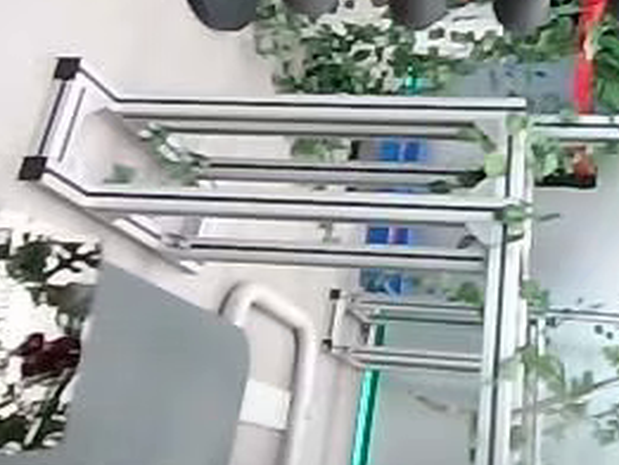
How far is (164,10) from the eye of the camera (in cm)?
150.6

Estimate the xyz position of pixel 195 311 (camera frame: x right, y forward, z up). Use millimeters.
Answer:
(-98, 727, -73)

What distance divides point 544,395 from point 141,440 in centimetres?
56.4

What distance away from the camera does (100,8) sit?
133.7 cm

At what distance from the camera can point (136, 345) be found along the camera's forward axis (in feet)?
2.08

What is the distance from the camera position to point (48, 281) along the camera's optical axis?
0.55m

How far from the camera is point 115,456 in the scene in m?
0.61

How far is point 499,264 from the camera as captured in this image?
94.4 cm

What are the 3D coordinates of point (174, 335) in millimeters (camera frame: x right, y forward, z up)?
(-109, 687, -88)

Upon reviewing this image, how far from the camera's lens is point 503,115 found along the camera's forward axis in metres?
1.03

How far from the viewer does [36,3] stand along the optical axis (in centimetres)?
120.2

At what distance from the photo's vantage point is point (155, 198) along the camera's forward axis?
1235 millimetres

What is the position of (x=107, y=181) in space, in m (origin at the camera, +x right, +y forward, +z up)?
(-0.313, 1.340, 0.082)
